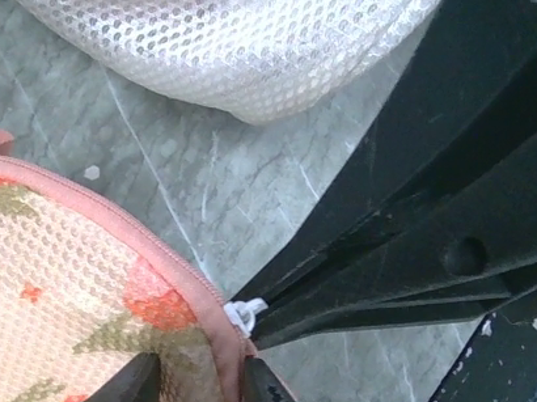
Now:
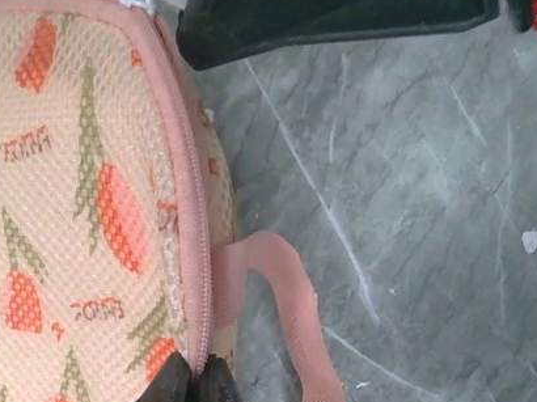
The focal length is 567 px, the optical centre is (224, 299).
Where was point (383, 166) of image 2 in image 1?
[247, 227]
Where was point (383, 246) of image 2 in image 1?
hidden
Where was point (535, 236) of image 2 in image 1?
hidden
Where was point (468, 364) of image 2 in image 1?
out of view
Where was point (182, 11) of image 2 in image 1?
moved
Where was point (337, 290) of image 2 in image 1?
hidden
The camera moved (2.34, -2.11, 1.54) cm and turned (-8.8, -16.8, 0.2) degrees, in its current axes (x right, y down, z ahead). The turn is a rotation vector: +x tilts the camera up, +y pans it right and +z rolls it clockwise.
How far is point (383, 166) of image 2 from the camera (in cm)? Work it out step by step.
In image 1: (247, 227)
Lens distortion: small
Without the rotation = (247, 227) rotated by (8.8, 16.8, -0.2) degrees = (424, 128)
Shift in x = 424 − 383 = 41 px
Pixels from centre = 424 − 224 = 200 px
Depth = (focal length × move right − pixels from centre × move ahead) ÷ shift = (567 × 2.34 − 200 × 1.54) ÷ 41 = (1326.78 − 308) ÷ 41 = 1018.78 ÷ 41 = 24.8 cm
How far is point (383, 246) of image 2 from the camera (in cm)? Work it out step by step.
In image 1: hidden, so can't triangulate
Estimated depth ≈ 25.8 cm
